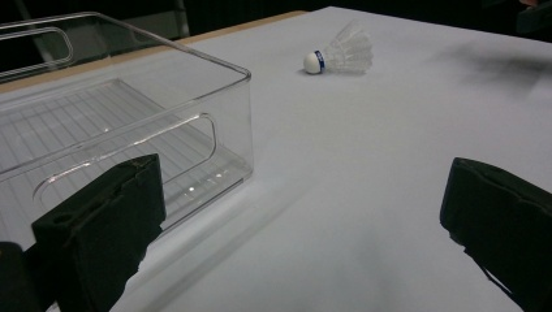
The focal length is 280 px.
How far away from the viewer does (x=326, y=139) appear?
0.826 feet

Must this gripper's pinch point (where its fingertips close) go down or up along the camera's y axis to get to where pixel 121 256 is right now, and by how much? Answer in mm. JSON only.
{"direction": "down", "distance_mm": 17}

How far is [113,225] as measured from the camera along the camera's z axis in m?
0.066

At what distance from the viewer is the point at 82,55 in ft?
1.059

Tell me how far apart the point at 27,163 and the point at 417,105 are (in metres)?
0.321

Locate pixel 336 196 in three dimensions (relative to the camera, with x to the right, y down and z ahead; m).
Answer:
(0.042, 0.029, 0.198)

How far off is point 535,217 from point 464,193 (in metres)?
0.018

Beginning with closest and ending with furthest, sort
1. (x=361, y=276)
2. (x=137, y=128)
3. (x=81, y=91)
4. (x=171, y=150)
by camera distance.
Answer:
(x=137, y=128)
(x=361, y=276)
(x=171, y=150)
(x=81, y=91)

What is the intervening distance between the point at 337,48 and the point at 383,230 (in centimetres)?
24.8

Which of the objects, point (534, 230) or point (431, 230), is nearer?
point (534, 230)

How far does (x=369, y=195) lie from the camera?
0.200 m

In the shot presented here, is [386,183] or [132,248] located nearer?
[132,248]

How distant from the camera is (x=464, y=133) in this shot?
0.862 ft

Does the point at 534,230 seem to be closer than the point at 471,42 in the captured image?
Yes

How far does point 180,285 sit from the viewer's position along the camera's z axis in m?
0.148

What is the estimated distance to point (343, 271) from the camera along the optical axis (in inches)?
6.13

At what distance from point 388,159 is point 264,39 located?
1.085ft

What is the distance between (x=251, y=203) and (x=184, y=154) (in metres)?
0.077

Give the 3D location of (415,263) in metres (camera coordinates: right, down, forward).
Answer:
(0.079, 0.061, 0.160)

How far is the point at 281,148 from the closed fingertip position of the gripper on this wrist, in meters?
0.128

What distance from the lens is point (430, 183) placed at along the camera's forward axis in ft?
0.687

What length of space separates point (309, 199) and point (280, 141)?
0.071m

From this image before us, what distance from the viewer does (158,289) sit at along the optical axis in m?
0.146

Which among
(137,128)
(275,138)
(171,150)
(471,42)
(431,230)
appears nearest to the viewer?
(137,128)

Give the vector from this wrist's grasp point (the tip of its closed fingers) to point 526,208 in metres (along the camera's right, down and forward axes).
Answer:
(0.046, 0.004, -0.051)

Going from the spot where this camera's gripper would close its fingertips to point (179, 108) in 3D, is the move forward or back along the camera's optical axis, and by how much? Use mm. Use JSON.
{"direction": "forward", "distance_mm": 28}

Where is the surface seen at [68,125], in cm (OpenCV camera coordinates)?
(-19.7, -2.9, 26.6)
